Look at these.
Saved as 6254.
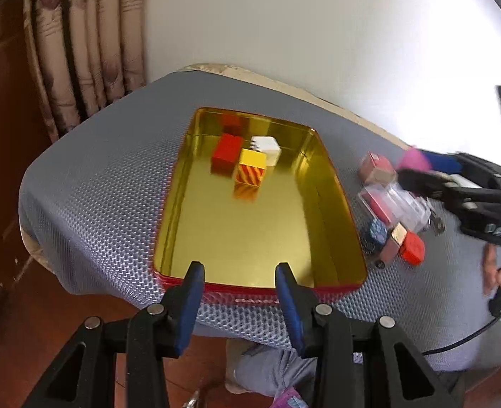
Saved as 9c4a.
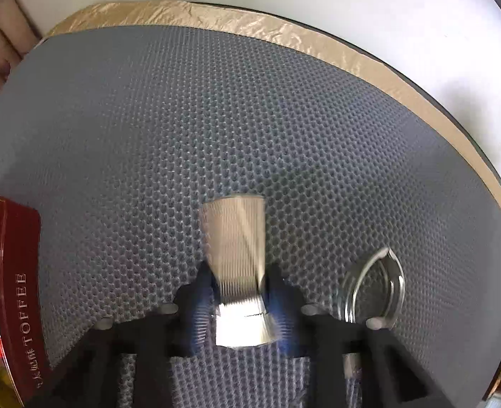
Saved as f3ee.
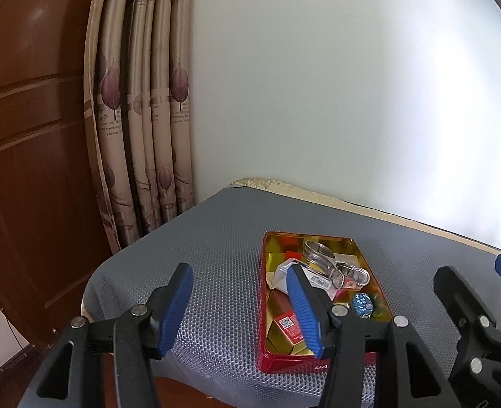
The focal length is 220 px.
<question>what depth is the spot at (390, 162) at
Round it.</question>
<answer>It's about 59cm away.</answer>
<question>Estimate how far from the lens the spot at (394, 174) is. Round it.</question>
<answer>60cm.</answer>
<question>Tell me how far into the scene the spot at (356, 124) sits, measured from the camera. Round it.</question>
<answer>Somewhere near 60cm.</answer>
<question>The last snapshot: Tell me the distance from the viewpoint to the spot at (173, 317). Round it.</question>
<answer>It's roughly 8cm from the lens.</answer>
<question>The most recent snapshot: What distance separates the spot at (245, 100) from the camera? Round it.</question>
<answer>About 73cm.</answer>
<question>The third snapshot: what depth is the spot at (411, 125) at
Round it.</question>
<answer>Around 52cm.</answer>
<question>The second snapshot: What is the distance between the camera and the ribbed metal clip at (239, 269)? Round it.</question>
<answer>The ribbed metal clip at (239, 269) sits about 11cm away.</answer>
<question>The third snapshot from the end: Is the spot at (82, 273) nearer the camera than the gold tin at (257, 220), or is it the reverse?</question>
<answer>The gold tin at (257, 220) is closer to the camera.</answer>
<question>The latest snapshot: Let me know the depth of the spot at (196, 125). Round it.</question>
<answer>The camera is 86cm from the spot at (196, 125).</answer>
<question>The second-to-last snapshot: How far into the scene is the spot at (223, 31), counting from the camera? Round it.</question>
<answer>About 20cm from the camera.</answer>
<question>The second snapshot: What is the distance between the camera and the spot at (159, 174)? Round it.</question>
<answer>Somewhere near 16cm.</answer>
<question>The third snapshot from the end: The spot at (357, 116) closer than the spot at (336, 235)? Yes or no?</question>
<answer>no</answer>
